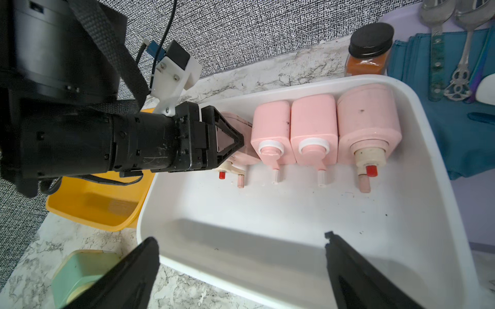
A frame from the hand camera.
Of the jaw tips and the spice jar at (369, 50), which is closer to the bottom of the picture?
The jaw tips are closer to the bottom edge than the spice jar at (369, 50).
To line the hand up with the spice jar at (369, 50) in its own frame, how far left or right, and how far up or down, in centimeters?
To line the gripper up with the spice jar at (369, 50) in its own frame, it should move 14.9 centimeters to the right and 9.5 centimeters up.
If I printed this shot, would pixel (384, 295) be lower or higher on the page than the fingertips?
In the shot, pixel (384, 295) appears lower than the fingertips.
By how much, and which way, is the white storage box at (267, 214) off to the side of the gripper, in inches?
Roughly 1.5 inches to the right for the white storage box at (267, 214).
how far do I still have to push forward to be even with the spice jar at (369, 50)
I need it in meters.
The spice jar at (369, 50) is 0.169 meters ahead.
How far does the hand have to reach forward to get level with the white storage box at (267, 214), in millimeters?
Around 133 millimeters to go.
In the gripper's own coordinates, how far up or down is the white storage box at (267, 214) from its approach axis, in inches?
The TCP, moving up or down in gripper coordinates to center on the white storage box at (267, 214), needs to go 4.4 inches down.
